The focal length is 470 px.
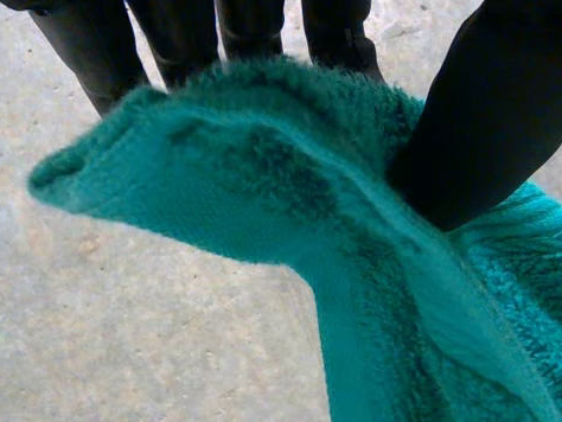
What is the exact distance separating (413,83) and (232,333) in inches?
19.60

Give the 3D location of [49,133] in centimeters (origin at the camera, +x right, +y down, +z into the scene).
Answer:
(-29.6, -9.9, 62.8)

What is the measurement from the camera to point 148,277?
64.7 cm

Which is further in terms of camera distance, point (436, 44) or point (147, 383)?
point (436, 44)

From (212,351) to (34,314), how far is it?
23.3 cm

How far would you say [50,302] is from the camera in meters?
0.621

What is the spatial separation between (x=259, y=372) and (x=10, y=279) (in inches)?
13.78

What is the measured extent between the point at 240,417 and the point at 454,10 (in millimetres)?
749

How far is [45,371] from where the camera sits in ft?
2.017

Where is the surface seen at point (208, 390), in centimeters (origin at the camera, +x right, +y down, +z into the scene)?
(-10.3, 25.5, 65.4)

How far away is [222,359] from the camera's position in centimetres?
66.0

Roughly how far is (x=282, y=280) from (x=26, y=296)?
33.5cm

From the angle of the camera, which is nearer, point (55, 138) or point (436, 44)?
point (55, 138)

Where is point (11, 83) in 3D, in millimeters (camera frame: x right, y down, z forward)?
(-337, -159, 620)

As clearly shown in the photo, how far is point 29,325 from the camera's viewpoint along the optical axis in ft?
2.015

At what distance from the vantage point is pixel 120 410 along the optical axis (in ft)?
2.069

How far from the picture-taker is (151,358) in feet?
2.108

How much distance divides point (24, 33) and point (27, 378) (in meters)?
0.439

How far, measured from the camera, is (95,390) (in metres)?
0.626

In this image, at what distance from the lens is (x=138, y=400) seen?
636 millimetres
